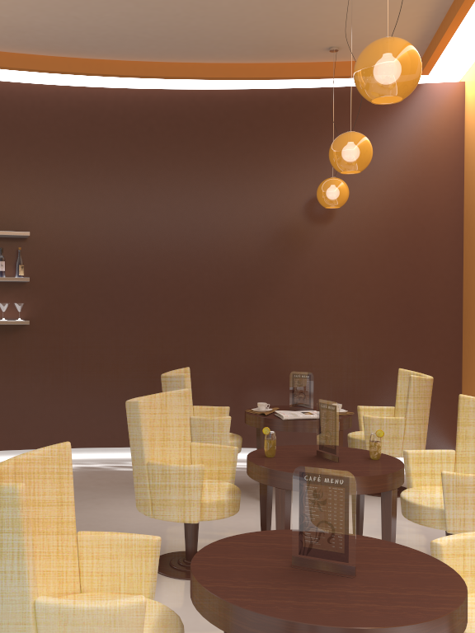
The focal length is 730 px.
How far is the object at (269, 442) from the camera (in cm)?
423.6
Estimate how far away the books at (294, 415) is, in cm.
582.4
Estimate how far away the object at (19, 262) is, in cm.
724.4
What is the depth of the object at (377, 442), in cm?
419.0
